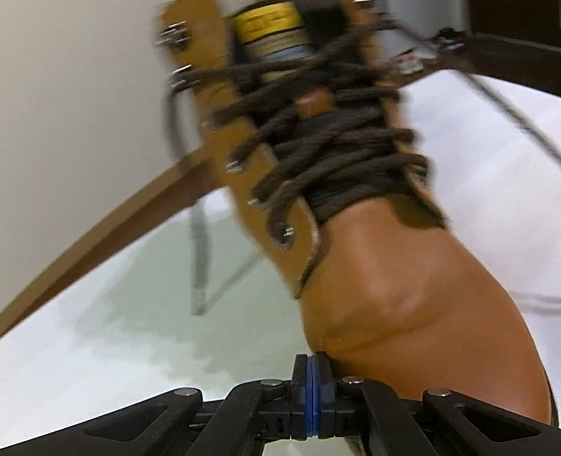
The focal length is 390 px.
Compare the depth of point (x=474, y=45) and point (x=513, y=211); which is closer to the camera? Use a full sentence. The nearer to the camera, of point (x=474, y=45) and point (x=513, y=211), is point (x=513, y=211).
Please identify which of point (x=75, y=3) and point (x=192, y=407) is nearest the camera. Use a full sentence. Of point (x=75, y=3) and point (x=192, y=407), the shallower in depth is point (x=192, y=407).
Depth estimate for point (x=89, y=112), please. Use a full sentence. The depth of point (x=89, y=112) is 1.51 meters.
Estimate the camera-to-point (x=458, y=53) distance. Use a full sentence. Seen from the camera, point (x=458, y=53) lies at a depth of 2.73 meters.
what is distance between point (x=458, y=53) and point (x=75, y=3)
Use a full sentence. The distance from point (x=458, y=53) to point (x=75, y=3) is 2.73 meters.
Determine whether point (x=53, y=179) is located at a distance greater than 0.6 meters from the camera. yes
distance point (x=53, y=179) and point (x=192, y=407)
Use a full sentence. The estimated distance from point (x=192, y=407) to point (x=53, y=179) is 1.70 meters.
